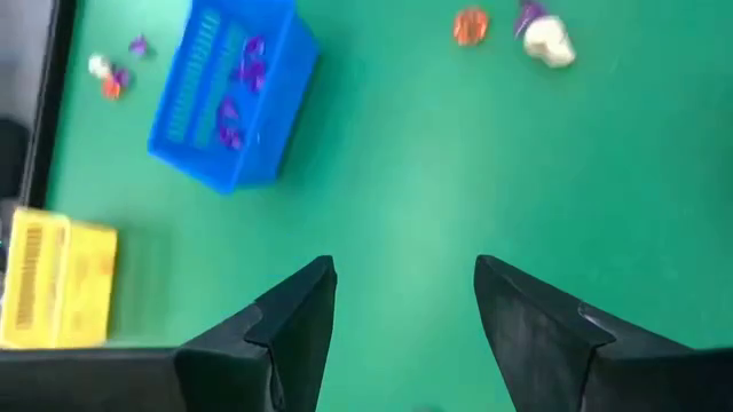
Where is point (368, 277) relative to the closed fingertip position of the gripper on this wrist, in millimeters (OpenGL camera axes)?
(-11, -30, -157)

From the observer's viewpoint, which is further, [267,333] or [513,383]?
[513,383]

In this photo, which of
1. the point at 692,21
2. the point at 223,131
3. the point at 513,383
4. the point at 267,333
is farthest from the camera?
the point at 223,131

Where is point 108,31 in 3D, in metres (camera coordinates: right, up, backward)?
(-0.291, 0.197, -0.407)

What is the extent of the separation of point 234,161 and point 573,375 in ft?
1.005

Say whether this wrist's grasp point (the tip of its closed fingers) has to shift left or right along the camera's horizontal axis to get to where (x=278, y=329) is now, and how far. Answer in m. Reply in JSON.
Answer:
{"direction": "left", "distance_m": 0.026}

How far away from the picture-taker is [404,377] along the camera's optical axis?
0.248m

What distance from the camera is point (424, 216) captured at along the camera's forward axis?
25.7cm

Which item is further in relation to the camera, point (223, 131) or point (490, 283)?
point (223, 131)

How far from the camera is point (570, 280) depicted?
0.724ft

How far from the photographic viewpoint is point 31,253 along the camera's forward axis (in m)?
0.349

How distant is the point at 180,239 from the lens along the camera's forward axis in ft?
1.102

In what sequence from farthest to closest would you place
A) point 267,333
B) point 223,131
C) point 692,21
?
point 223,131 → point 692,21 → point 267,333

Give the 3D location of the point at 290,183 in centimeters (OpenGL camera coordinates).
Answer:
(-6.4, 2.0, -30.1)

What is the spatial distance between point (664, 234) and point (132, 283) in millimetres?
424

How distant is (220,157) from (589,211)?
0.937 feet

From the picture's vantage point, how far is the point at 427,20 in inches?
10.65

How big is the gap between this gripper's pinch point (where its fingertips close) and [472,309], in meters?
0.148

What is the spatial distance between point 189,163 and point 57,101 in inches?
10.90

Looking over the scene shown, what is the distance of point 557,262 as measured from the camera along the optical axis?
0.224 m

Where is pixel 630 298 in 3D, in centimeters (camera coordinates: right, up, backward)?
(14.8, -5.1, -20.9)

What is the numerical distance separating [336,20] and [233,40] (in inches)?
3.94

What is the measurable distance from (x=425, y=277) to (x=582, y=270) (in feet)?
0.312

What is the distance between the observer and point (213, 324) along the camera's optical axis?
12.19 inches

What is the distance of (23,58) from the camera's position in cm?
45.9

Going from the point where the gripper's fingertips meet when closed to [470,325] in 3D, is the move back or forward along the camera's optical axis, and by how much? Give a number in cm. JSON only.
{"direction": "forward", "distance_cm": 12.8}

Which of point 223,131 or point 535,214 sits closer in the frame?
point 535,214
